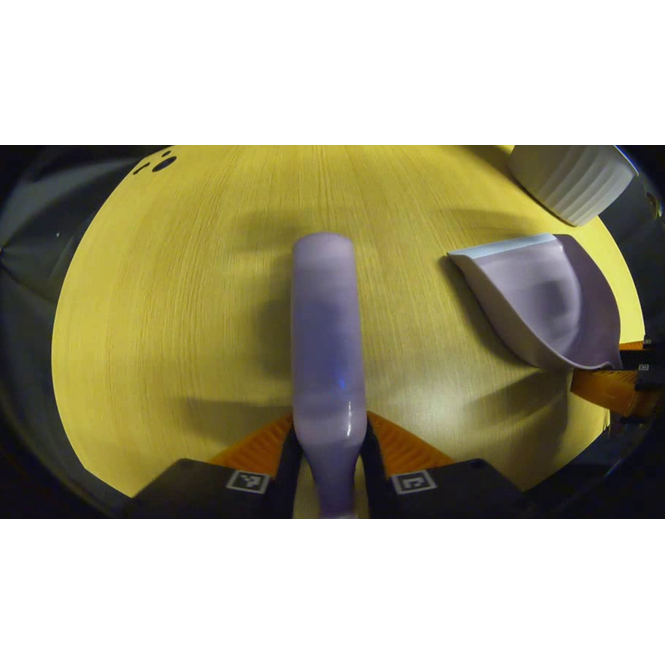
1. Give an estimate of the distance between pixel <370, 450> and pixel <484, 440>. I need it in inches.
4.8 in.
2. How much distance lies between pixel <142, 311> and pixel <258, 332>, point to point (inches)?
5.5 in.
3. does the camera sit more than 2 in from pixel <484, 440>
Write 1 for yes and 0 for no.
1
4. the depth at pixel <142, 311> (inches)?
7.2 in.
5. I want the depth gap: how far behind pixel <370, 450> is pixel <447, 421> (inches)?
1.9 in.
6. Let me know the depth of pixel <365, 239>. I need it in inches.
7.5 in.
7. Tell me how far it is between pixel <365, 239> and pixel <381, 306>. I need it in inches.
2.8 in.
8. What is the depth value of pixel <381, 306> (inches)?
6.9 in.
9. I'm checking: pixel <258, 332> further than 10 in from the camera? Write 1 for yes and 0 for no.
0
